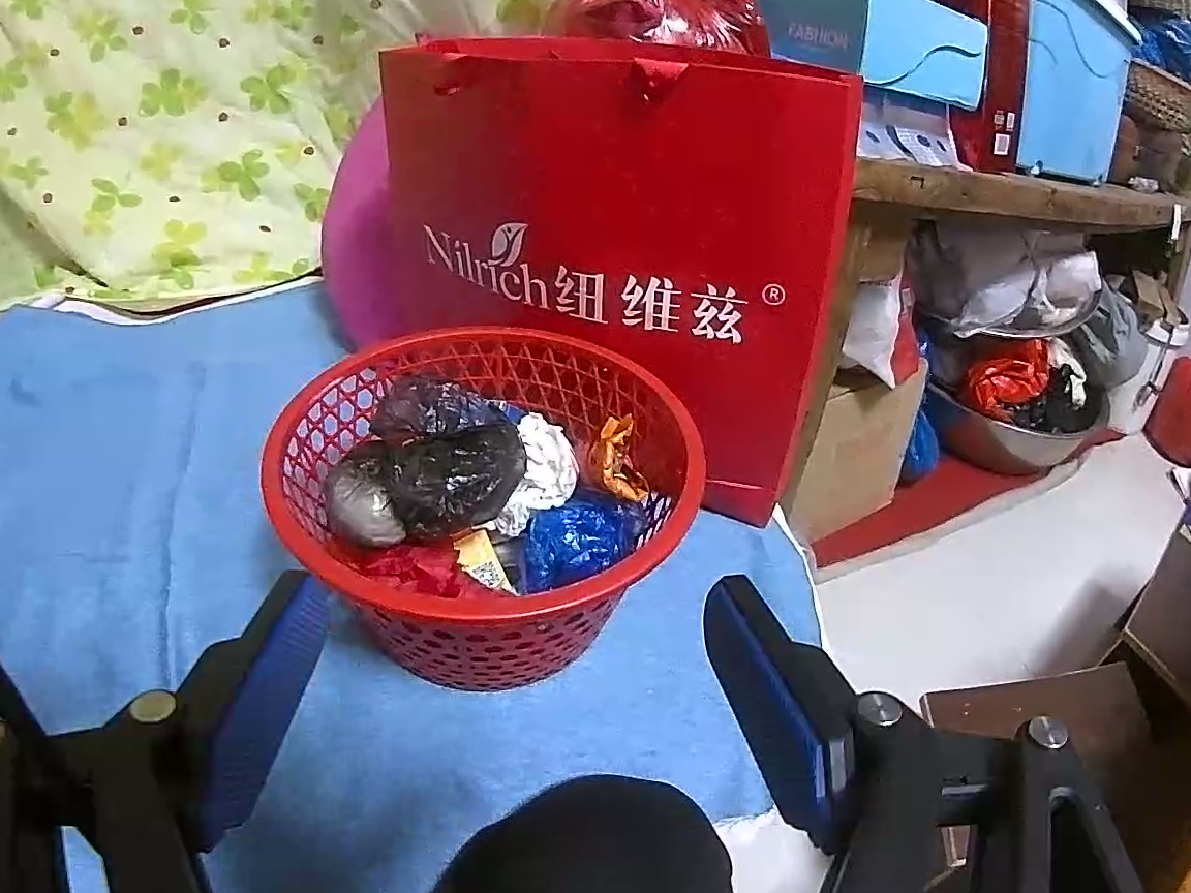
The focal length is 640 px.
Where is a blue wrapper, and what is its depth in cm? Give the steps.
Location: (580, 539)
Edge pixels: (524, 568), (637, 504)
Size in pixels = sqrt((637 - 524)**2 + (568 - 504)**2) = 130 px
True size ~ 7.7 cm
Depth = focal length * true size / size in pixels = 640 * 7.7 / 130 = 37.9 cm
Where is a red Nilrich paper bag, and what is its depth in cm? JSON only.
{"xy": [649, 203], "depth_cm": 35.5}
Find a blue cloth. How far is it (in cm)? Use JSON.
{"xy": [69, 483], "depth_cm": 53.3}
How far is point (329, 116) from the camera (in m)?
1.031
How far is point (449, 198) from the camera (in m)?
0.441
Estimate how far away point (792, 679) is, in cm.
8.4
